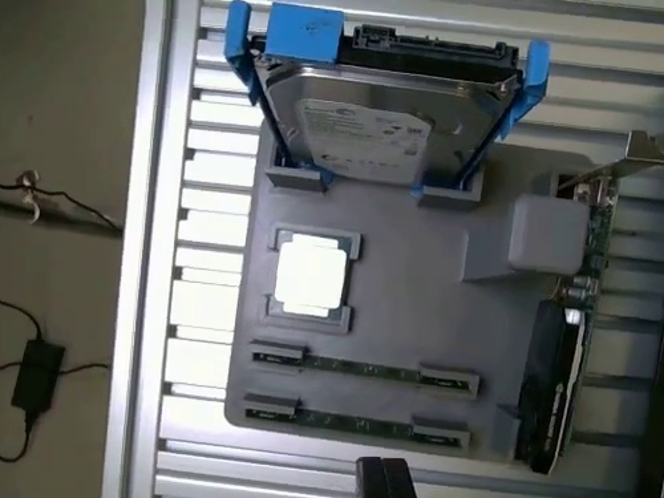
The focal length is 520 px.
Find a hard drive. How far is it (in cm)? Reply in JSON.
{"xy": [376, 121], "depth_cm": 23.0}
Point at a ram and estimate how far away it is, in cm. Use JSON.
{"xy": [355, 421], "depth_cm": 34.4}
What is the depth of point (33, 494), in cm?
125.5
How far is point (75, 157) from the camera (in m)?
1.210
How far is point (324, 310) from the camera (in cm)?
33.0
